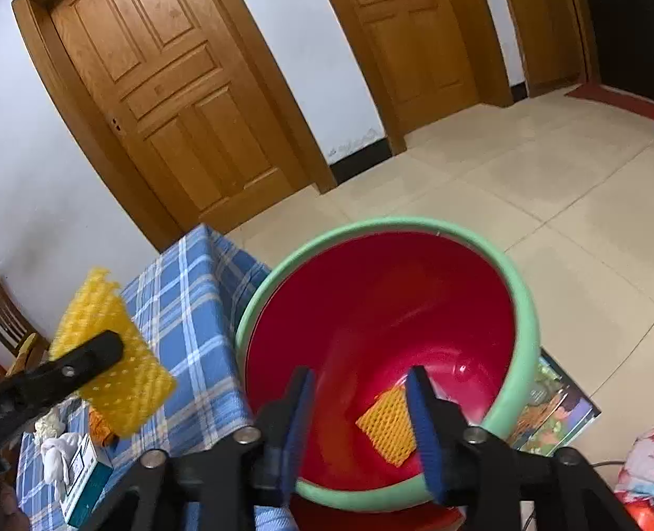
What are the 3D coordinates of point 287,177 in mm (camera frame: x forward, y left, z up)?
(1780, 231, 497)

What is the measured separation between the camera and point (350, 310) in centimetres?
35.8

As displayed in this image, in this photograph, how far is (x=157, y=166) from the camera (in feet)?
5.018

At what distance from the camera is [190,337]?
0.266 m

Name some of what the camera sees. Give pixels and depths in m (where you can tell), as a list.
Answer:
- magazine (552, 407): 0.308 m
- orange foam net (392, 425)
- wooden chair (2, 312)
- bin (521, 328): 0.157 m

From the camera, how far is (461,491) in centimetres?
5.7

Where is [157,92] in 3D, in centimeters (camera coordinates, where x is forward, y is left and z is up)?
(133.2, 89.1, 90.5)

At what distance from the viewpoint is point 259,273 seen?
51.8cm

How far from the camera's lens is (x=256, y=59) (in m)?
1.225

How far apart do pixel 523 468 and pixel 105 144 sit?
1770 mm

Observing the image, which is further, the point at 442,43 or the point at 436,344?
the point at 442,43

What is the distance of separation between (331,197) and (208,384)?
1.466 meters

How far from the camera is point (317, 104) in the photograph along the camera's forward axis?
142.5cm

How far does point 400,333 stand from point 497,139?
1478 millimetres

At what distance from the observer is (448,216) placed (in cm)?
112.4

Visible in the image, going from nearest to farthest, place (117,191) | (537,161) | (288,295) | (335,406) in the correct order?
(288,295) → (335,406) → (537,161) → (117,191)

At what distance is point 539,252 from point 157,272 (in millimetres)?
969

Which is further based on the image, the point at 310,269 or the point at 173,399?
the point at 310,269
